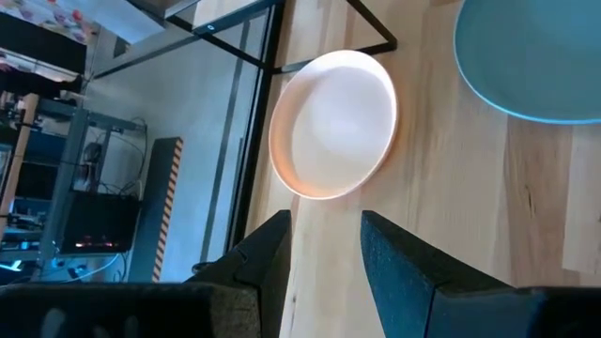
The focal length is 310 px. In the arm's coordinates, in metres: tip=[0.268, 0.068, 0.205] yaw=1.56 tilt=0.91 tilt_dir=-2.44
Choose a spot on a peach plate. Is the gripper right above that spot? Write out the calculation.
Peach plate: pixel (334, 122)
Going straight down, the gripper lands at: (473, 247)
Gap right in the picture ≈ -0.135 m
Gap up in the picture ≈ 0.160 m
Picture right, in the arm's axes = (cos(yaw), sin(yaw)) = (cos(1.56), sin(1.56)) = (0.011, 1.000)
Picture up, in the arm's axes = (-sin(yaw), cos(yaw)) = (-1.000, 0.011)
Move = gap right · picture right + gap up · picture up = -0.135 · (0.011, 1.000) + 0.160 · (-1.000, 0.011) = (-0.161, -0.133) m
Goal = tip + move = (0.268, 0.068) + (-0.161, -0.133) = (0.107, -0.065) m
Length of the move = √((-0.161)² + (-0.133)²) = 0.209 m
Lined up (within 0.02 m)? 0.209 ≥ 0.02, so no
